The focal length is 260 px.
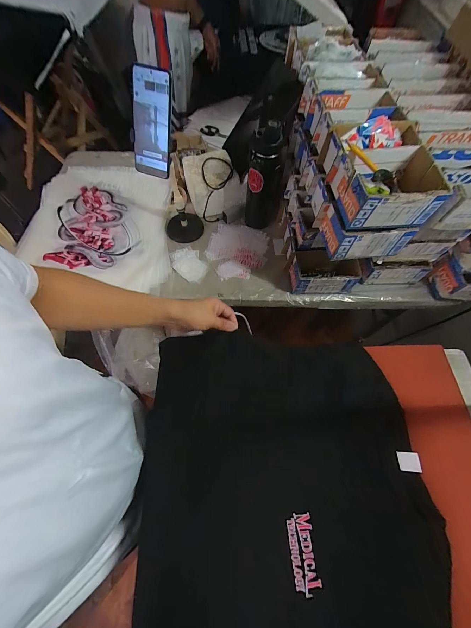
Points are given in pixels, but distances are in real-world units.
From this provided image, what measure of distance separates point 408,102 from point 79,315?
2.597 ft

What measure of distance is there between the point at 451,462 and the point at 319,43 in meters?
0.910

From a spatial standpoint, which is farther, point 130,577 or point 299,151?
point 130,577

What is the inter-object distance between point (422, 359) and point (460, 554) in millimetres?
288

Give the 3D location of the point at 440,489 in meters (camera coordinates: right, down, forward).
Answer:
(0.332, 0.283, 0.413)

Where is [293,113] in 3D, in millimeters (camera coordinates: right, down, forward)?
(143, -501, 640)

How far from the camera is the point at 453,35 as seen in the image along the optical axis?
2.060 ft

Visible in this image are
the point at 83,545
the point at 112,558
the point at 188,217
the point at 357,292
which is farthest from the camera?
the point at 188,217

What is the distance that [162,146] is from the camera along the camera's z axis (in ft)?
1.663

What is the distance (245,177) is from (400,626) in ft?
2.996

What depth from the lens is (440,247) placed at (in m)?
0.600

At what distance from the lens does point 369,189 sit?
1.592 feet

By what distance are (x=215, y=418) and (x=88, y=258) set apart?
1.859 ft

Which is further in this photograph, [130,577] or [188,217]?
[130,577]

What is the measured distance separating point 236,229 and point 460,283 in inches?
23.98

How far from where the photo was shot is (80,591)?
34.6cm

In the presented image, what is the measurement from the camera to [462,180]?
45.5cm

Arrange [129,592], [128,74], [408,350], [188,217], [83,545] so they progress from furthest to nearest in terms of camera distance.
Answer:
[128,74] → [129,592] → [188,217] → [408,350] → [83,545]

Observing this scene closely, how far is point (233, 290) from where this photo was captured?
69.4 centimetres

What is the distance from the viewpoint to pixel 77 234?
754mm

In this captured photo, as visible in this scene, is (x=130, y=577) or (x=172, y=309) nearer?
(x=172, y=309)

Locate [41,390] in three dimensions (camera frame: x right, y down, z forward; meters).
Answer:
(-0.166, 0.065, 0.217)

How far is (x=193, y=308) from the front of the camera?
1.448 feet
